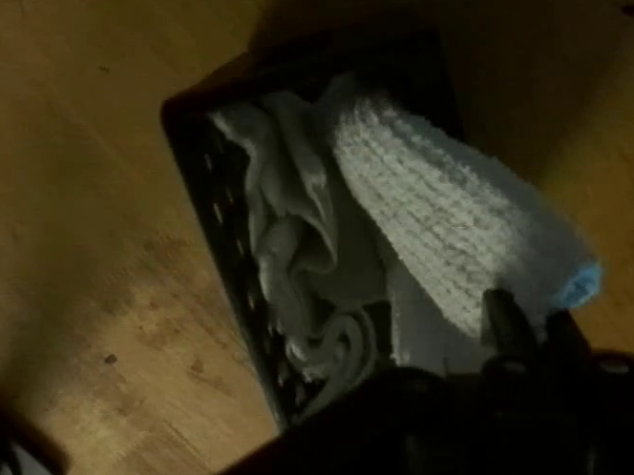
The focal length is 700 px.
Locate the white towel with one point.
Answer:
(303,227)

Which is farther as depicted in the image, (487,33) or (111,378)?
(111,378)

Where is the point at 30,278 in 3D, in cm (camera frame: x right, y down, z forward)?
(-13.9, 2.0, 36.3)

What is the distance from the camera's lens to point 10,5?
0.32 meters

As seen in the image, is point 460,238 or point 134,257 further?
point 134,257

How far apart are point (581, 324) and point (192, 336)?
0.655 feet

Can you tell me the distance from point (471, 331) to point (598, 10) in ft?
0.65

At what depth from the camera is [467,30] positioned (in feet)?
0.99

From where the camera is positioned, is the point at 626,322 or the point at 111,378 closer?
the point at 626,322

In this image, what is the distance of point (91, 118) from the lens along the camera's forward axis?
33.1 centimetres

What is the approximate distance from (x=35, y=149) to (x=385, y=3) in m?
0.17

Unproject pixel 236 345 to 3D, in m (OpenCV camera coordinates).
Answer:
(-0.041, 0.056, 0.368)

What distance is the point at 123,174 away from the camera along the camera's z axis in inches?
13.36

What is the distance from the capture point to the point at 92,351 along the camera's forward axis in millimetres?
375

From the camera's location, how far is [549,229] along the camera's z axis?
16.3 centimetres

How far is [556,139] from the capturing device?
1.037 feet

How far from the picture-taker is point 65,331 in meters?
0.37

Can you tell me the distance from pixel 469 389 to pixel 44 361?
0.31 metres
